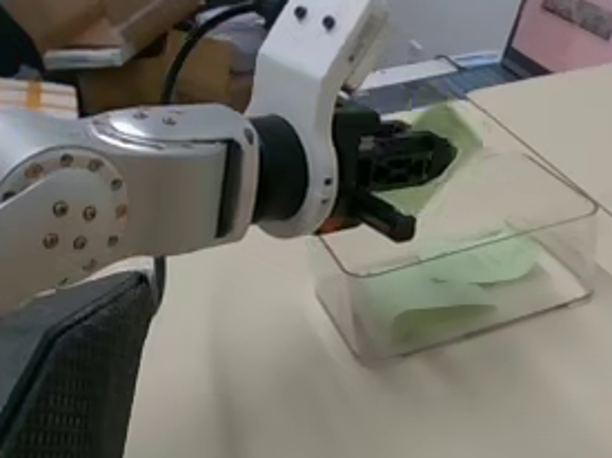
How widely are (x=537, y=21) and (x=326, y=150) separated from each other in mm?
909

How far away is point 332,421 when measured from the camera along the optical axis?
427mm

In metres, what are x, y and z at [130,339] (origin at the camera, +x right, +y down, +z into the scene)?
(-0.019, 0.012, 0.097)

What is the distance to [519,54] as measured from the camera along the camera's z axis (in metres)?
1.240

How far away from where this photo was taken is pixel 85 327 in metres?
0.083

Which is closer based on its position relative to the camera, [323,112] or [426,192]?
[323,112]

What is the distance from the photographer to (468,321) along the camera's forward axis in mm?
471

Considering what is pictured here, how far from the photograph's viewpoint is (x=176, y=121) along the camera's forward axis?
34.0 cm

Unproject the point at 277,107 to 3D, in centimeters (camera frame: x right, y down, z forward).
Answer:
(-1.3, -5.3, 38.6)

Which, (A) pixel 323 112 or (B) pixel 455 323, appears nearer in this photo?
(A) pixel 323 112

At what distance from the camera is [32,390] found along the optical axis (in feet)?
0.233

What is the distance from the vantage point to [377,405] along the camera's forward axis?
43.3cm

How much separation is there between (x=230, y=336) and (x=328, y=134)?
6.70 inches

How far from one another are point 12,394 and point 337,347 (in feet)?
1.364

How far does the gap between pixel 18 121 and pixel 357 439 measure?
21.3cm

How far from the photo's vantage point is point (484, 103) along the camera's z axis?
785 mm

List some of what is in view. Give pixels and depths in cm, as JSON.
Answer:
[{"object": "green note", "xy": [443, 123], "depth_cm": 46.2}]
